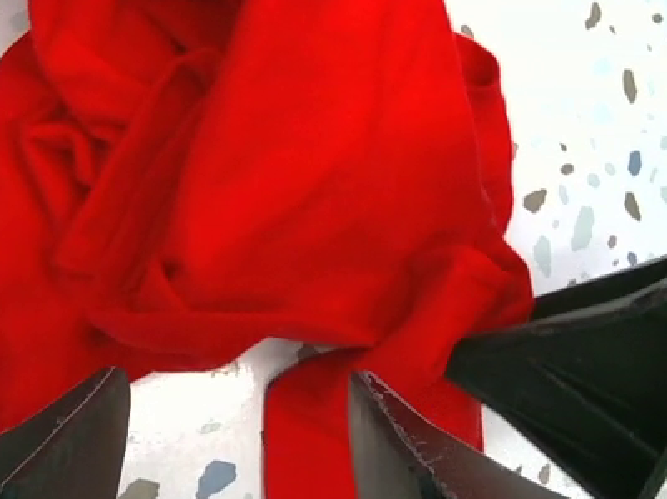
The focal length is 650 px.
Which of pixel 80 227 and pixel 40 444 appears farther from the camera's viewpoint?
pixel 80 227

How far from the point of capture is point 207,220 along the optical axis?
0.183m

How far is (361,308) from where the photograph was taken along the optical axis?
0.234 m

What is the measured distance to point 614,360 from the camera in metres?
0.199

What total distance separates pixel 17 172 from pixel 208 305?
0.082m

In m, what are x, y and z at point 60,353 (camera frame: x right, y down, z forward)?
(-0.092, 0.035, 0.210)

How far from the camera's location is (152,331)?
18.8 cm

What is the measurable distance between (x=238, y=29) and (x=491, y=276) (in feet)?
0.399

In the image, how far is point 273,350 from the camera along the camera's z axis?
0.264 m

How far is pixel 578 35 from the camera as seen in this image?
377 millimetres

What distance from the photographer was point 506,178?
321 millimetres

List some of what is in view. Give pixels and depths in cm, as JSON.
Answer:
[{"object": "red t-shirt", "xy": [261, 122], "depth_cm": 18.7}]

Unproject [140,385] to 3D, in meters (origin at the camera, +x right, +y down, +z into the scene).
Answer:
(-0.072, 0.050, 0.233)

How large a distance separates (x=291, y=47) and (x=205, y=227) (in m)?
0.057

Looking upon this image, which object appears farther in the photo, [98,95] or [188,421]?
[188,421]

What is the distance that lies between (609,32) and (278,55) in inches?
11.03

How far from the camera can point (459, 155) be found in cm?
24.4

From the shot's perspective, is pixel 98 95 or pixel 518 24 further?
pixel 518 24
